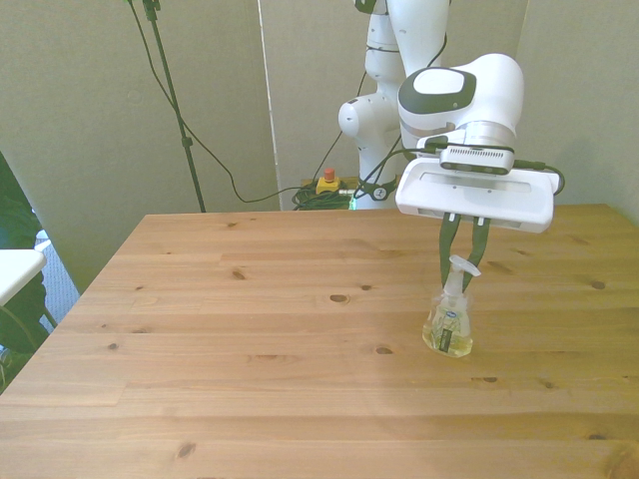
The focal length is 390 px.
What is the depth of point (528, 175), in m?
0.508
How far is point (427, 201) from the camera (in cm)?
54.1
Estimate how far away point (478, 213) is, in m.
0.514
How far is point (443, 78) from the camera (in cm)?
55.2
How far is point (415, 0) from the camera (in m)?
0.642
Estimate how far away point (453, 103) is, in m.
0.542
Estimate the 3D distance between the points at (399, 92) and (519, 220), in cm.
25.1
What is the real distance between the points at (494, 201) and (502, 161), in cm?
5.6
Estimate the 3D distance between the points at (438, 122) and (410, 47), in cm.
21.0
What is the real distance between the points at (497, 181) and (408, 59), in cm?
31.7
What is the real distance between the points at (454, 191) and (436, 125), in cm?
11.1
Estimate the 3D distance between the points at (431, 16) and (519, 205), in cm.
37.4
